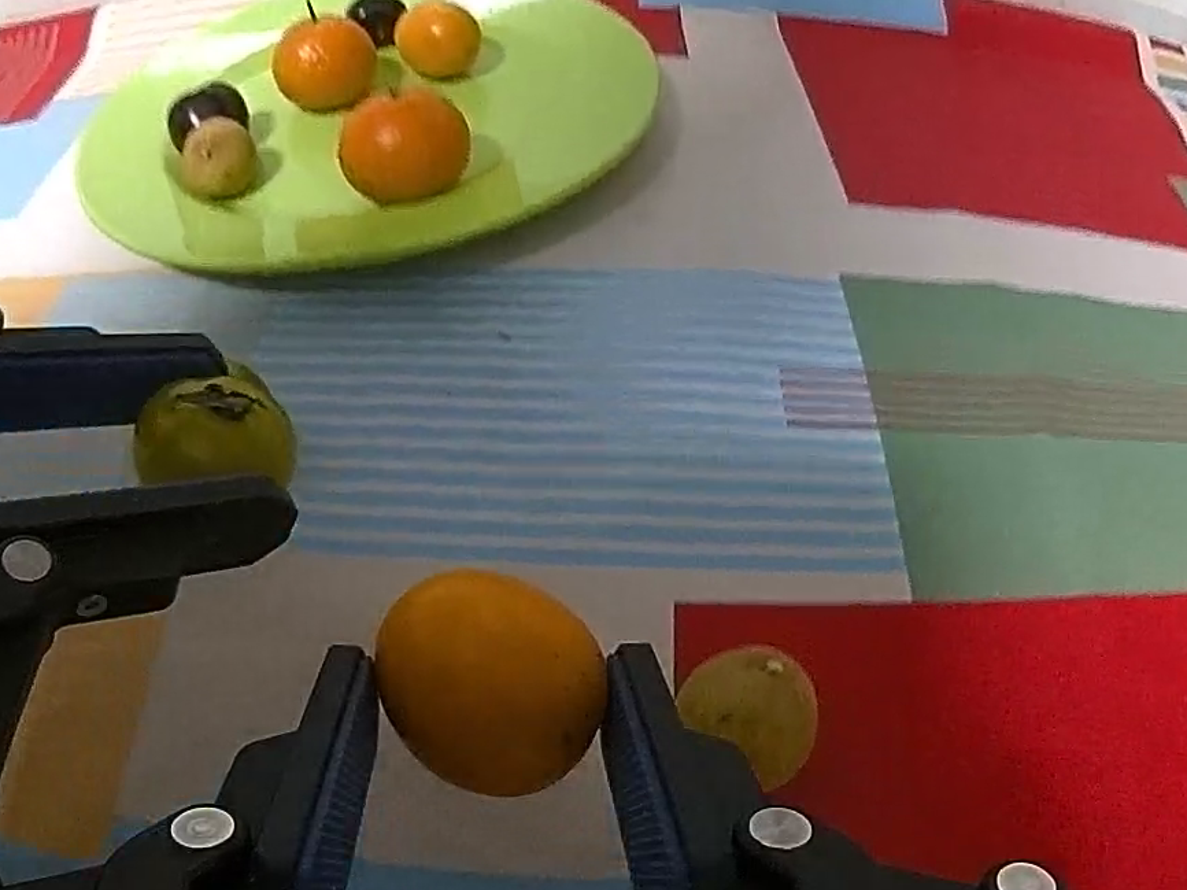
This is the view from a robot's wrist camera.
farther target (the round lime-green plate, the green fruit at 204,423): The round lime-green plate.
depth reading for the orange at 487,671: 10.6 cm.
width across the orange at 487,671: 3.3 cm.
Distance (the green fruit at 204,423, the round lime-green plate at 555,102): 20.7 cm.
